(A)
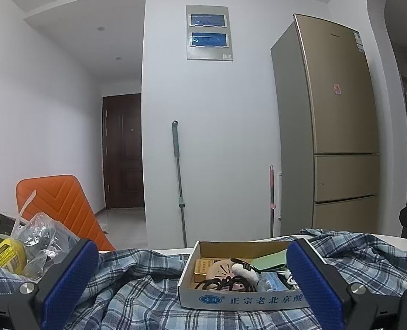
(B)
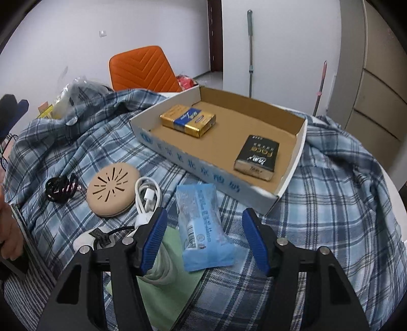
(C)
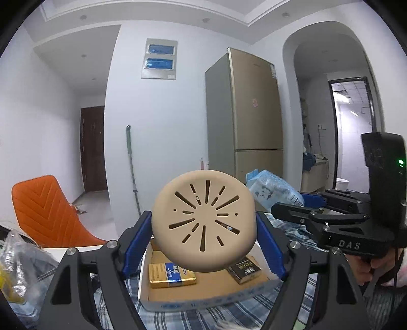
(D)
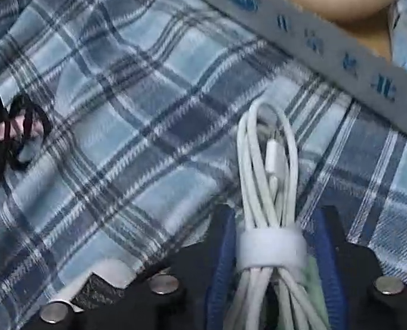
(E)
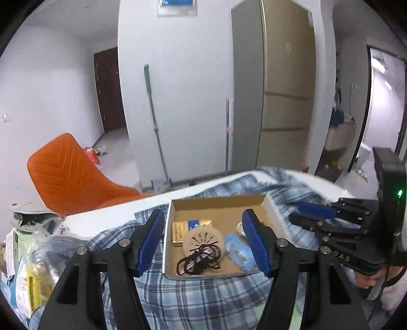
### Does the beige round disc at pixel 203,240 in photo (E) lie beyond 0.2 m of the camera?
Yes.

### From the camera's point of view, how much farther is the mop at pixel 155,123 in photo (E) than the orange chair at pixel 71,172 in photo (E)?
~0.63 m.

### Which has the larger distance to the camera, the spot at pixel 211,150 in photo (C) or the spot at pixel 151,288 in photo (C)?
The spot at pixel 211,150 in photo (C).

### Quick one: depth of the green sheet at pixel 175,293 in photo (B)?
~0.10 m.

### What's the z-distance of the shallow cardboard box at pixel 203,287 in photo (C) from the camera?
~0.23 m.

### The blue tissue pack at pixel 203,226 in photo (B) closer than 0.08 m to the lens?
No.

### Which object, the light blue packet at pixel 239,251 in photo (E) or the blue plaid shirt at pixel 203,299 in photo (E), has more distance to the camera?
The light blue packet.

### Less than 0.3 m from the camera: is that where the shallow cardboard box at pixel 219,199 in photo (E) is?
No.

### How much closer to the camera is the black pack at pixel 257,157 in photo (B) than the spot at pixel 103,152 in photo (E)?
2.26 m.

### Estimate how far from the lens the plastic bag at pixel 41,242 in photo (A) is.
~0.23 m.

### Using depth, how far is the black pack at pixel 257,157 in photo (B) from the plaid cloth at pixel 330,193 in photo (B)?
~0.13 m.

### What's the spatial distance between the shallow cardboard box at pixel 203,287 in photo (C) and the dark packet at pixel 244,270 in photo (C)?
~0.08 m.

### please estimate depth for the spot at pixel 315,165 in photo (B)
~0.20 m.

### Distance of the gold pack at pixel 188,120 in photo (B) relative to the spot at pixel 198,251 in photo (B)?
~0.21 m.

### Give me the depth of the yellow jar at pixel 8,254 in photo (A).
~0.20 m.

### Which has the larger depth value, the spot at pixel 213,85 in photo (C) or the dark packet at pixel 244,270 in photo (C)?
The spot at pixel 213,85 in photo (C).

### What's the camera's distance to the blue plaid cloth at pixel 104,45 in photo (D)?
~0.20 m.

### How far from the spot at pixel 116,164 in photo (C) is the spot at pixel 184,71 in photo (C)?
~1.08 m.

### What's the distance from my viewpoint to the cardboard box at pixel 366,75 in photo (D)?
~0.14 m.

